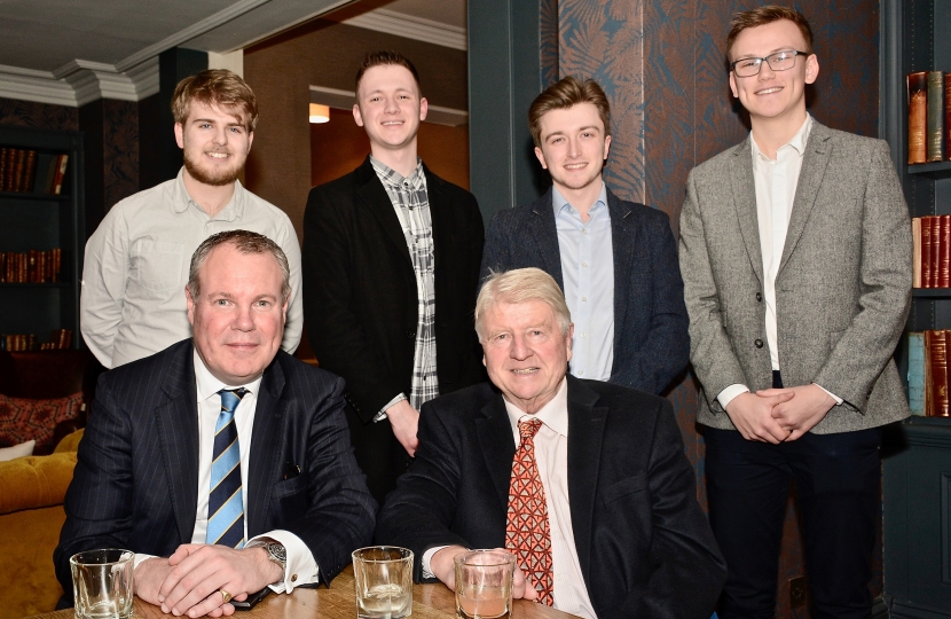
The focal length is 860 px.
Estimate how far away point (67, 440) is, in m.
3.391
